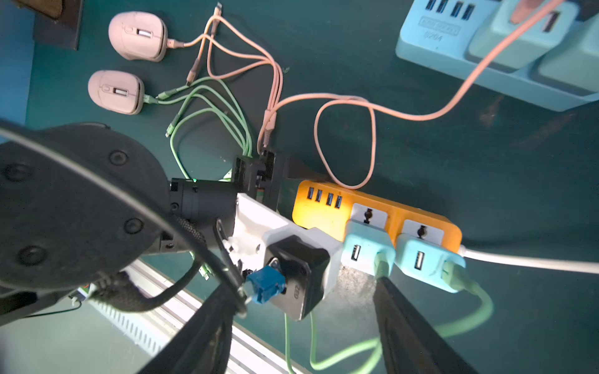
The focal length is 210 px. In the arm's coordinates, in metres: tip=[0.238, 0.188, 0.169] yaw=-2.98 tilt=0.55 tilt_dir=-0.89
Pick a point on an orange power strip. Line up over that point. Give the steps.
Orange power strip: pixel (327, 204)
Going straight down, the gripper lands at: (341, 222)
Offset right in the picture ≈ -0.007 m
Offset up in the picture ≈ 0.025 m
Picture right, in the arm's axes = (cos(yaw), sin(yaw)) = (cos(-2.98), sin(-2.98)) = (-0.987, -0.161)
Picture up, in the arm's axes = (-sin(yaw), cos(yaw)) = (0.161, -0.987)
Move = offset right × picture right + offset up × picture up = -0.007 × (-0.987, -0.161) + 0.025 × (0.161, -0.987) = (0.011, -0.024) m
Target = tip + move = (0.238, 0.188) + (0.011, -0.024) = (0.249, 0.164) m
Length of the move = √(0.011² + (-0.024)²) = 0.026 m
Lined up to begin with (within 0.02 m)? 0.026 ≥ 0.02, so no
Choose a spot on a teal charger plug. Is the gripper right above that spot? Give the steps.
Teal charger plug: pixel (421, 260)
Going straight down, the gripper lands at: (341, 222)
Offset right in the picture ≈ 0.070 m
Offset up in the picture ≈ -0.010 m
Picture right, in the arm's axes = (cos(yaw), sin(yaw)) = (cos(-2.98), sin(-2.98)) = (-0.987, -0.161)
Picture up, in the arm's axes = (-sin(yaw), cos(yaw)) = (0.161, -0.987)
Move = offset right × picture right + offset up × picture up = 0.070 × (-0.987, -0.161) + (-0.010) × (0.161, -0.987) = (-0.071, -0.001) m
Target = tip + move = (0.238, 0.188) + (-0.071, -0.001) = (0.167, 0.187) m
Length of the move = √((-0.071)² + (-0.001)²) = 0.071 m
Lined up (within 0.02 m)? 0.071 ≥ 0.02, so no
